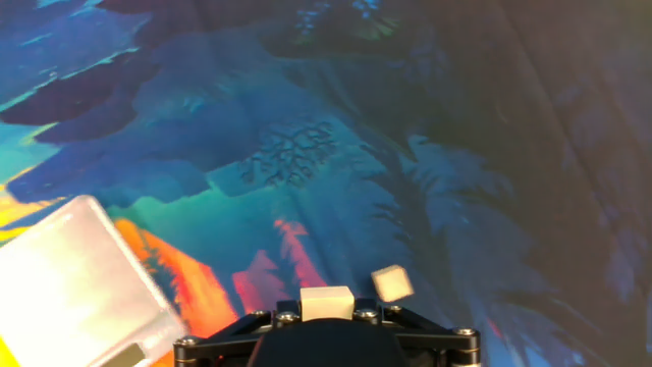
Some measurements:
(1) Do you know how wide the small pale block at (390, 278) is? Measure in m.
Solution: about 0.024 m
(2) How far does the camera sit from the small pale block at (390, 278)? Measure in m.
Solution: about 0.334 m
